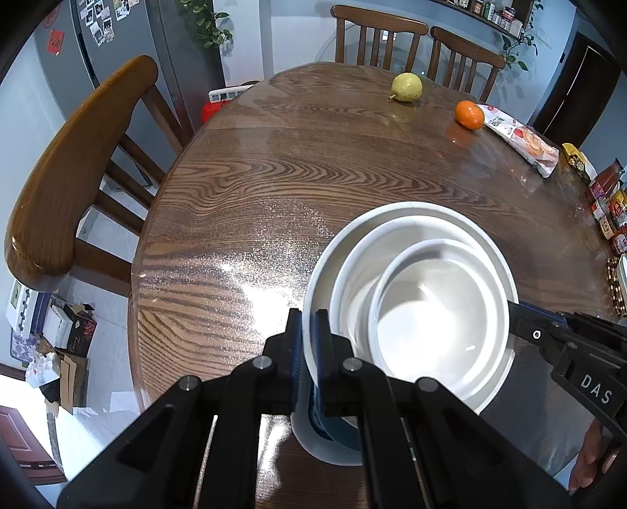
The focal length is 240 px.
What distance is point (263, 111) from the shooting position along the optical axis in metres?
0.31

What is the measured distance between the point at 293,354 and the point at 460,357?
0.10m

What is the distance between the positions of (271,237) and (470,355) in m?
0.18

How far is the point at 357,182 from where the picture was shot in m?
0.25

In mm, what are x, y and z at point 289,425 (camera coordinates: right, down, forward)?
(-19, 125, 146)

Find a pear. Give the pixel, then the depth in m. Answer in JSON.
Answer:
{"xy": [407, 87], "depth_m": 0.315}

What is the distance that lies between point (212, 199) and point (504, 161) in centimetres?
46.9

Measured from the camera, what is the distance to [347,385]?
72mm

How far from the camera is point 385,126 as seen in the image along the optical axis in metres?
0.31

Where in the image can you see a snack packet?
[521,139]

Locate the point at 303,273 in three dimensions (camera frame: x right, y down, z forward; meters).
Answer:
(-0.010, 0.014, 0.201)

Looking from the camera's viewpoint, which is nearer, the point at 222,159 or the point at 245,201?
the point at 245,201

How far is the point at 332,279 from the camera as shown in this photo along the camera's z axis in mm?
125

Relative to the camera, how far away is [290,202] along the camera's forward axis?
234mm

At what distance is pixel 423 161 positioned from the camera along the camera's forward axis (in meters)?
0.28

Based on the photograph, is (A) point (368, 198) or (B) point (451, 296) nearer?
(B) point (451, 296)

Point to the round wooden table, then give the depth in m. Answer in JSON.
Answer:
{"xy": [313, 176], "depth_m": 0.251}

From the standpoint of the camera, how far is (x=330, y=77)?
384 millimetres

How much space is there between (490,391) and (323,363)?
10.6cm

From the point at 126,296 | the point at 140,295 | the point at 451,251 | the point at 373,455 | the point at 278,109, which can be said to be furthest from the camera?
the point at 278,109
